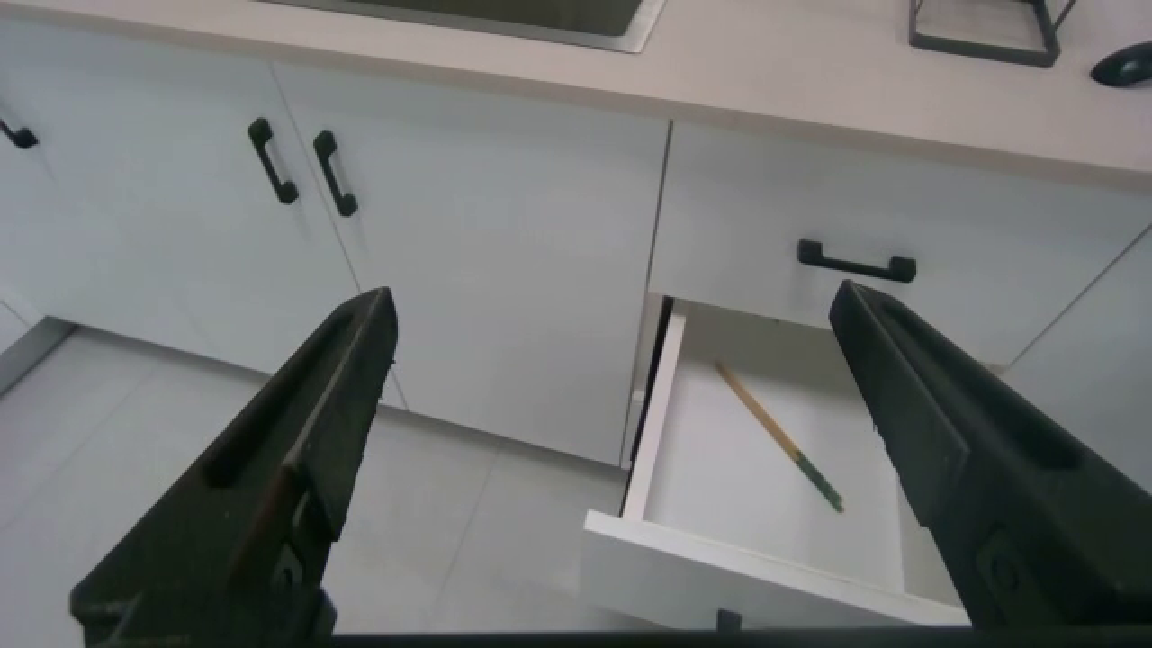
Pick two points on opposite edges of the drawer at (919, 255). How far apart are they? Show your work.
Physical span ≈ 37.8 cm
Edges: (661, 213), (1088, 283)
Span in pixels = √((1088 - 661)² + (283 - 213)²) = 433 px
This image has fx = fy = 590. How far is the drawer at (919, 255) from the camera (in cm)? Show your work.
Depth = focal length · physical span / span in pixels = 590 · 37.8 / 433 = 51.5 cm
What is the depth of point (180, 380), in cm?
124.4
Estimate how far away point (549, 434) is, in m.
0.99
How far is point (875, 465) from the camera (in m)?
0.73
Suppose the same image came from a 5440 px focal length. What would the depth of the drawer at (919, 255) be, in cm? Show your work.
Depth = focal length · physical span / span in pixels = 5440 · 37.8 / 433 = 474.9 cm
